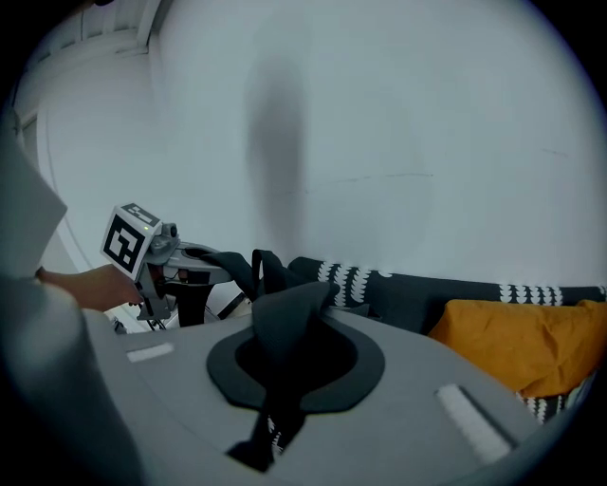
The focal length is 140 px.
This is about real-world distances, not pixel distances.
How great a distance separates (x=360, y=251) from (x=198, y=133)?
3.054 feet

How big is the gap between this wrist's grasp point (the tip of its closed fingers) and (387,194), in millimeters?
335

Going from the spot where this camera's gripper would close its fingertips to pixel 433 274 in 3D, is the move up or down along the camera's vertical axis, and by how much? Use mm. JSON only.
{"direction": "down", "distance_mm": 48}

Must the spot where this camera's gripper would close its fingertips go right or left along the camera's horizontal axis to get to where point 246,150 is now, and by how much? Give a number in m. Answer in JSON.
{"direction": "left", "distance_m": 0.213}

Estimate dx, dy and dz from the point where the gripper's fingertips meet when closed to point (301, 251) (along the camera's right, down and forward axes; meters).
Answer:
(-0.007, -0.010, 0.495)

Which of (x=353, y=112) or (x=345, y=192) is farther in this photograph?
(x=345, y=192)

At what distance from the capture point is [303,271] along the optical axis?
0.580m

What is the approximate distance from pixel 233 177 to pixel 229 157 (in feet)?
0.312

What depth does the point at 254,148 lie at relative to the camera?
0.445 m

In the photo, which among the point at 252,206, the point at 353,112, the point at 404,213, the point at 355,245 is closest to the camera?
the point at 353,112

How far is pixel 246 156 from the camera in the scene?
483 mm

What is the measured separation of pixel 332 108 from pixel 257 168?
1.090ft

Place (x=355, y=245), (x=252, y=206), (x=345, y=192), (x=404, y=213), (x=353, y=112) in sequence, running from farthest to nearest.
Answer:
1. (x=252, y=206)
2. (x=355, y=245)
3. (x=345, y=192)
4. (x=404, y=213)
5. (x=353, y=112)

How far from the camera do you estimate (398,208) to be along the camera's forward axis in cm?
31.1

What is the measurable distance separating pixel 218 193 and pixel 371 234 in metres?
0.766

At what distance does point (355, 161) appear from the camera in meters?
0.314

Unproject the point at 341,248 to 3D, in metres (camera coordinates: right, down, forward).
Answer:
(0.128, 0.025, 0.480)

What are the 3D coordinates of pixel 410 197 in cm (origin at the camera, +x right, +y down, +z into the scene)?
(24.6, -10.0, 28.3)

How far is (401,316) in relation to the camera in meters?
0.368

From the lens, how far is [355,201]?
369mm

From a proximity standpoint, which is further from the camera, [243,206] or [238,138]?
[243,206]

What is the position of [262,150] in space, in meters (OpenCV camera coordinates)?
(-0.146, -0.311, 0.436)

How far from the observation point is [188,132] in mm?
537

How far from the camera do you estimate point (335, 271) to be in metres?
0.502

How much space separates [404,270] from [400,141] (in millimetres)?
353

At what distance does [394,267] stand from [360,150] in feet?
1.142

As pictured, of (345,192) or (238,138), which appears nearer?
(345,192)
